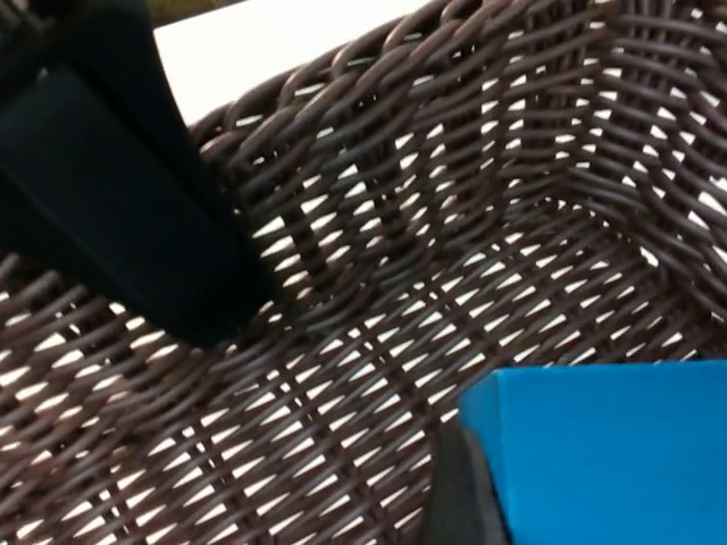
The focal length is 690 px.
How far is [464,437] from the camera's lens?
11.0 centimetres

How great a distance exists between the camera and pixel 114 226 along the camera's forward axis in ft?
0.417

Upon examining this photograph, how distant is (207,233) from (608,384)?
0.274ft

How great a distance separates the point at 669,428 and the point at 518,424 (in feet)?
0.062

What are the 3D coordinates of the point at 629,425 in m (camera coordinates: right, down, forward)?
(0.035, 0.017, 0.091)

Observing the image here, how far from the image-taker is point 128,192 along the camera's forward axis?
0.126 m

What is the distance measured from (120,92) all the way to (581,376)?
0.090 m

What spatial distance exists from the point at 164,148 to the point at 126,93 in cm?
1.2

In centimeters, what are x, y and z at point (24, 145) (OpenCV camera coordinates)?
(-5.4, -2.3, 11.2)

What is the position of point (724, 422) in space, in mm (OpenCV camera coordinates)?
(47, 17, 90)

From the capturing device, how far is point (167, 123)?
0.129 meters

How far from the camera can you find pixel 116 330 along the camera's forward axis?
0.504 feet

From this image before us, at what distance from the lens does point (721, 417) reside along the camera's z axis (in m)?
0.091

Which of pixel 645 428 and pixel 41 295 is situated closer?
pixel 645 428

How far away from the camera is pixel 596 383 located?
0.093m

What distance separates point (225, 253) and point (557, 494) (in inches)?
3.37

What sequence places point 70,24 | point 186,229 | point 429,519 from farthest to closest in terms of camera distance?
1. point 186,229
2. point 70,24
3. point 429,519

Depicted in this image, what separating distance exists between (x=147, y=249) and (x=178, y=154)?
19 mm

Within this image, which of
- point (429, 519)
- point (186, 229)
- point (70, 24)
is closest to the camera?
point (429, 519)

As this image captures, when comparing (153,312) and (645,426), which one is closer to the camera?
(645,426)

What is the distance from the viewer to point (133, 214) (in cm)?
12.8

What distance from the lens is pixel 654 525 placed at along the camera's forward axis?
0.086m

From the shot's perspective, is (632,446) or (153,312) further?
(153,312)
